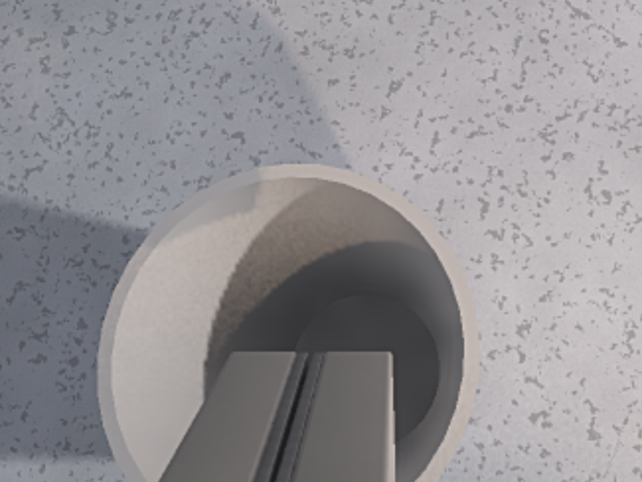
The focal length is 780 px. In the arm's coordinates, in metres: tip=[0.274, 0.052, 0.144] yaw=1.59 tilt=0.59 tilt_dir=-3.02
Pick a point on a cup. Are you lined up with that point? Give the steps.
Cup: pixel (289, 293)
Where the gripper would land: (416, 406)
Error right in the image ≈ -0.034 m
Error up in the image ≈ 0.032 m
Image right, in the arm's axes = (cos(yaw), sin(yaw)) = (cos(1.59), sin(1.59)) = (-0.019, 1.000)
Image up, in the arm's axes = (-sin(yaw), cos(yaw)) = (-1.000, -0.019)
Move = error right · image right + error up · image up = -0.034 · (-0.019, 1.000) + 0.032 · (-1.000, -0.019) = (-0.031, -0.035) m
Goal = tip + move = (0.274, 0.052) + (-0.031, -0.035) = (0.243, 0.017) m
Distance to move = √((-0.031)² + (-0.035)²) = 0.047 m
Lined up (within 0.02 m)? 0.047 ≥ 0.02, so no
